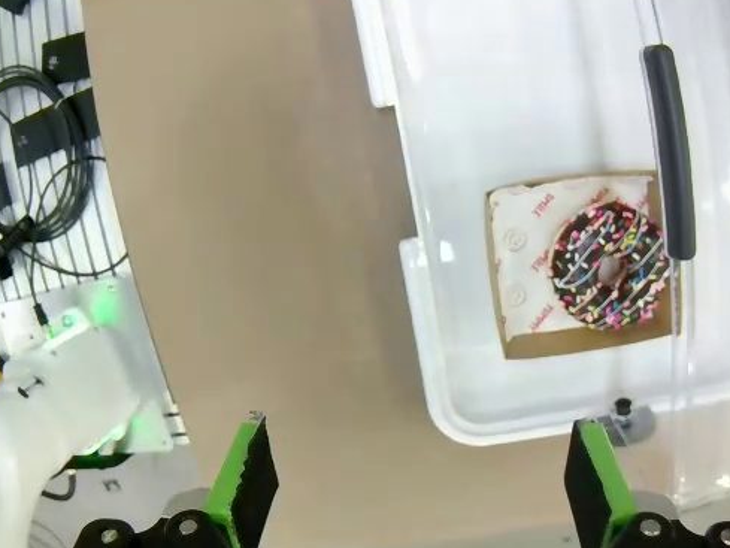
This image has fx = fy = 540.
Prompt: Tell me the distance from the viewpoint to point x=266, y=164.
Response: ~423 millimetres

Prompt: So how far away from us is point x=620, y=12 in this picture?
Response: ~352 millimetres

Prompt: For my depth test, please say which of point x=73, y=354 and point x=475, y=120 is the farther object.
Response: point x=73, y=354

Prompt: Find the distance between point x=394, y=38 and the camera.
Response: ~382 millimetres

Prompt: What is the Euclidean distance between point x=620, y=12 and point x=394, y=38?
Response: ~176 millimetres

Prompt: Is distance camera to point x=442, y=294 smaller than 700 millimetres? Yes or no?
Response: yes

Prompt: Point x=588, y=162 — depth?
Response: ~384 millimetres

